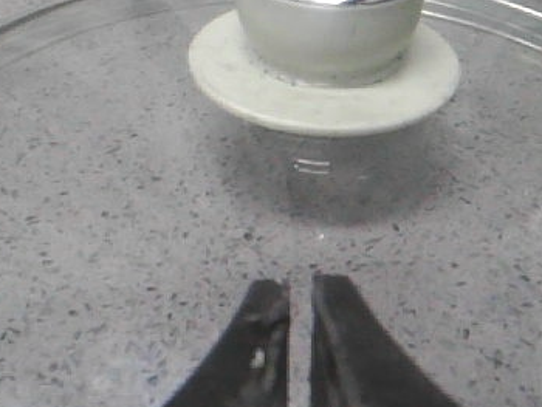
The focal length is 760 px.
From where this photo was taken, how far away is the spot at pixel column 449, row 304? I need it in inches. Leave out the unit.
7.0

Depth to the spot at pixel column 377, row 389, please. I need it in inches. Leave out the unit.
3.2

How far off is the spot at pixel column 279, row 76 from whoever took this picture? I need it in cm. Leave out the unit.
18.4

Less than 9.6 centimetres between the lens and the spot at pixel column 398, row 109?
No.

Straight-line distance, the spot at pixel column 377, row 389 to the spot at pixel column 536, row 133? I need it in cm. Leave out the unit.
17.4

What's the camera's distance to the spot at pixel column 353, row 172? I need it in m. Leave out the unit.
0.218

